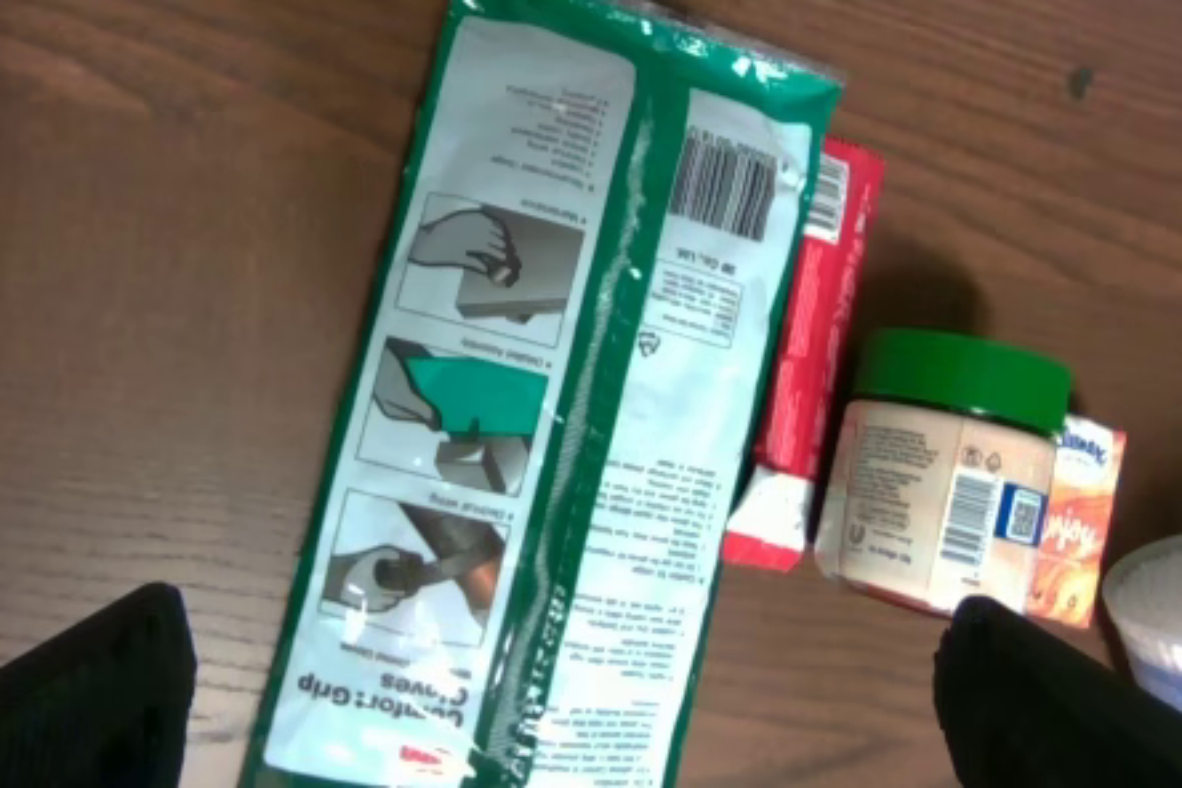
Depth estimate for the barcode at (725,174), please. Tell me briefly.
29.0 centimetres or so.
What does the barcode at (725,174) measure across? Tell me briefly.
I'd estimate 3.4 centimetres.
Depth to the packet at (496,629), please. Tell me briefly.
I'd say 26.4 centimetres.
